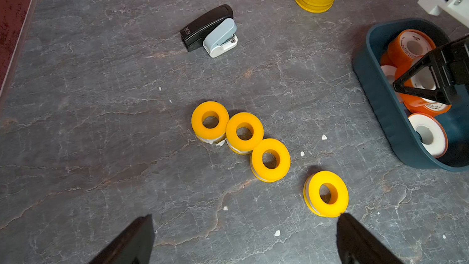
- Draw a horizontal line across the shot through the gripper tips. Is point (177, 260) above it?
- No
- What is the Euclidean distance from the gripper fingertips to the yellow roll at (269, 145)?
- Around 0.225m
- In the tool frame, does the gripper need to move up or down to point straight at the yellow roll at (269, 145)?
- Down
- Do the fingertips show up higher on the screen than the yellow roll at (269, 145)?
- No
